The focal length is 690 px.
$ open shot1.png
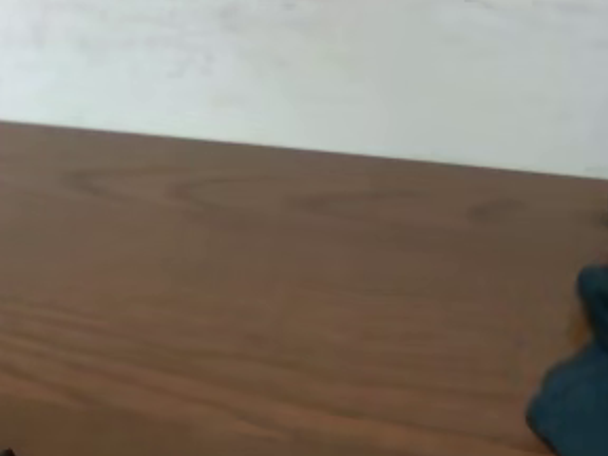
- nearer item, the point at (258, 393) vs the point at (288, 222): The point at (258, 393).
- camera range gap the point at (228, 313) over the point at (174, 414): 7.5 cm.
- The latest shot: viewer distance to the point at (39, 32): 64.6 cm.
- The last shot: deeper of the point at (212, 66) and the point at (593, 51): The point at (212, 66).
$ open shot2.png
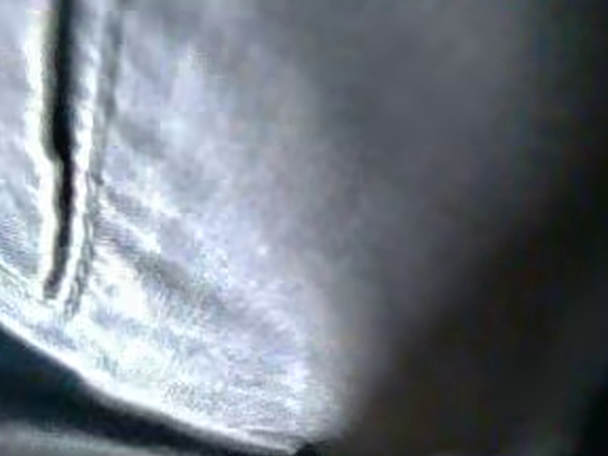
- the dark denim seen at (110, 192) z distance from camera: 9.6 cm.
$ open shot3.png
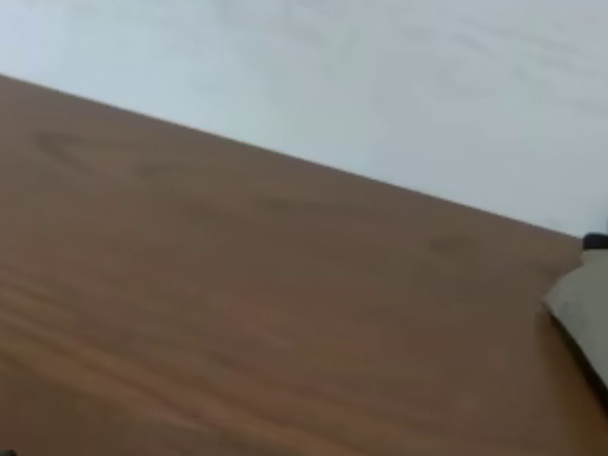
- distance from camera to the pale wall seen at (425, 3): 55.2 cm.
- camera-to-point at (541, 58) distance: 54.4 cm.
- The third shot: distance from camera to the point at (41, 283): 40.7 cm.
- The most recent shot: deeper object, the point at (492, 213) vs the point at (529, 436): The point at (492, 213).
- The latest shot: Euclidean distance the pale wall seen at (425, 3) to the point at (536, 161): 16.3 cm.
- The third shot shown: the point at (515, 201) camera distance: 59.9 cm.
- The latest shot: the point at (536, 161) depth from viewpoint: 57.9 cm.
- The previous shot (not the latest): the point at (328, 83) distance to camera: 7.1 cm.
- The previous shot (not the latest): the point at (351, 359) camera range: 9.6 cm.
